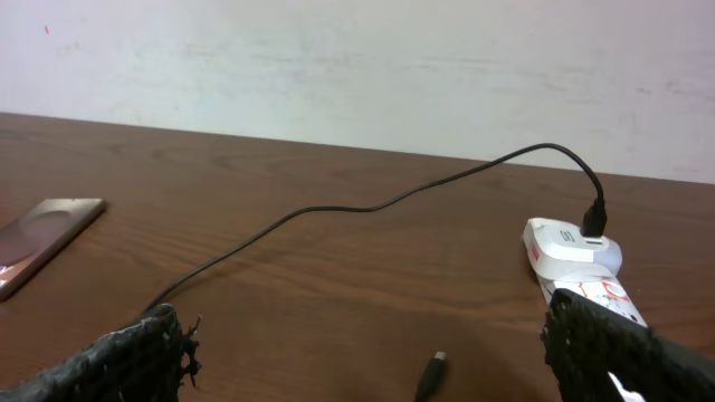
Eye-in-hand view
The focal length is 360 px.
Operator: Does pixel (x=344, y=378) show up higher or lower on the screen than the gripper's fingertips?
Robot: lower
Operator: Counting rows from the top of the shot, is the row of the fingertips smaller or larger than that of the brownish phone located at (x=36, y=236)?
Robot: larger
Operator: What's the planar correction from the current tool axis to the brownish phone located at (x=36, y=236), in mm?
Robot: 338 millimeters left / 122 millimeters down
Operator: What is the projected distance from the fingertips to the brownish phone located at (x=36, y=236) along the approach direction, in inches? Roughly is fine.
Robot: ~10 inches
